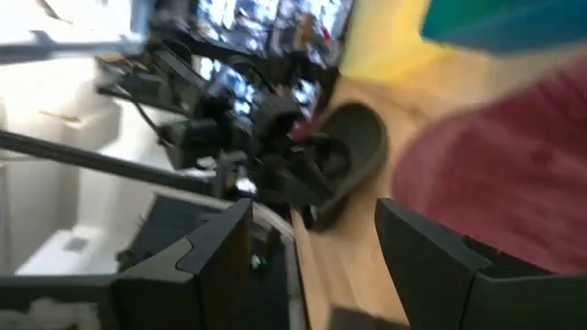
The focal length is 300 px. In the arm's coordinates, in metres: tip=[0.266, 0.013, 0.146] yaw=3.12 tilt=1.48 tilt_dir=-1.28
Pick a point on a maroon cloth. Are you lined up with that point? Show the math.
Maroon cloth: at (490, 174)
Going straight down, the gripper lands: right of the picture
Error right in the picture ≈ 0.000 m
Error up in the picture ≈ 0.060 m
Picture right, in the arm's axes = (cos(yaw), sin(yaw)) = (cos(3.12), sin(3.12)) = (-1.000, 0.022)
Picture up, in the arm's axes = (-sin(yaw), cos(yaw)) = (-0.022, -1.000)
Move = error right · picture right + error up · picture up = 0.000 · (-1.000, 0.022) + 0.060 · (-0.022, -1.000) = (-0.001, -0.060) m
New position = tip + move = (0.266, 0.013) + (-0.001, -0.060) = (0.265, -0.047) m
Length of the move = √((-0.001)² + (-0.060)²) = 0.060 m
Lined up (within 0.02 m)? 0.060 ≥ 0.02, so no
